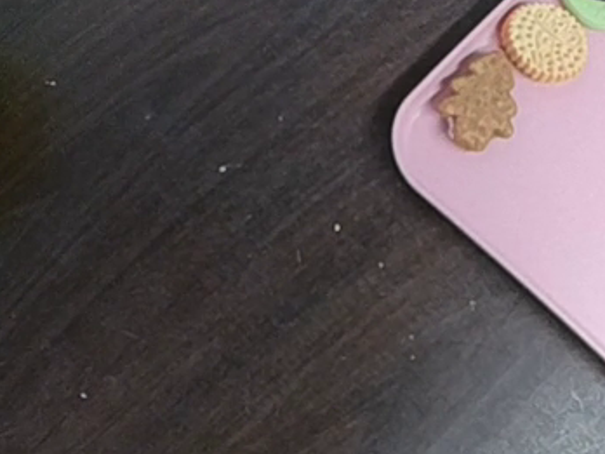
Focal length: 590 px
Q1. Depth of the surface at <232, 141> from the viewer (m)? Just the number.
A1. 0.290

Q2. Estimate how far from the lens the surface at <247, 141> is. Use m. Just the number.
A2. 0.290

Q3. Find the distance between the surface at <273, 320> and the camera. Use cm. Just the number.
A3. 27.5

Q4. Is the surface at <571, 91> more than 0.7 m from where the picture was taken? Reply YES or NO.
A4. NO

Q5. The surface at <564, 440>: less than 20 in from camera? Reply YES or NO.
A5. YES

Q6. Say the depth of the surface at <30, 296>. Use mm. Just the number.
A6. 278

